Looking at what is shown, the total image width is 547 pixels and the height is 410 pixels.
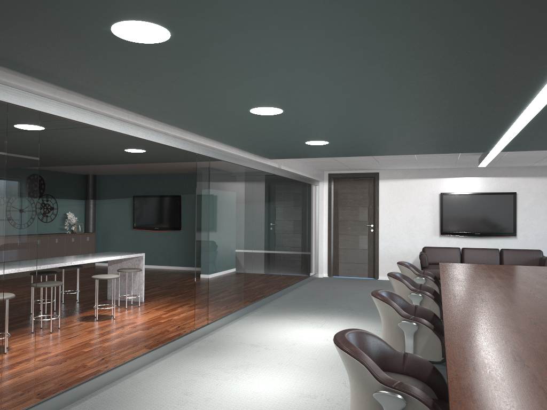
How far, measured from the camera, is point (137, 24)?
75.8 inches

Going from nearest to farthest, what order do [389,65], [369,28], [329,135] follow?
1. [369,28]
2. [389,65]
3. [329,135]

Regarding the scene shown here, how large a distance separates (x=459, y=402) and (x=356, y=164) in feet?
23.8

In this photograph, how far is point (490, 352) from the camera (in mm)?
1911

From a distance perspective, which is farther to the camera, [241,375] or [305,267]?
[305,267]

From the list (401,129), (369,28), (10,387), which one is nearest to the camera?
(369,28)

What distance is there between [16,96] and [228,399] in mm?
2324

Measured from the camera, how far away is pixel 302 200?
28.3 feet

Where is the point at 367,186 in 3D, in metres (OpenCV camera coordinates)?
(1.91, -0.37, 9.62)

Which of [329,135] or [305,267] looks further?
[305,267]

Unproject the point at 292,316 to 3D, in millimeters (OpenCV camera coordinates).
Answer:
(236, 1391, 5888)

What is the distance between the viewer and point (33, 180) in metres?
2.87

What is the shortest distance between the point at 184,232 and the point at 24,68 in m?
8.50

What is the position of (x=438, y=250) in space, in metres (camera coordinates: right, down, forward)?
(2.91, 0.81, 8.36)

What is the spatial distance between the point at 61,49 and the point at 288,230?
5.78 m

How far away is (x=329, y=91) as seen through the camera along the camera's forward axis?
2.96m

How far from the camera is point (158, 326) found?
5295 millimetres

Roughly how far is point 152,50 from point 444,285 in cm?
281

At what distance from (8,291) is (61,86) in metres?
1.27

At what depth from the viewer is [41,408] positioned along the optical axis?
9.49ft

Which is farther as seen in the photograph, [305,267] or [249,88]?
[305,267]

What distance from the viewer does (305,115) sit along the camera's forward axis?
366 centimetres

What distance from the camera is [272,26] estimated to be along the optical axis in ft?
6.41
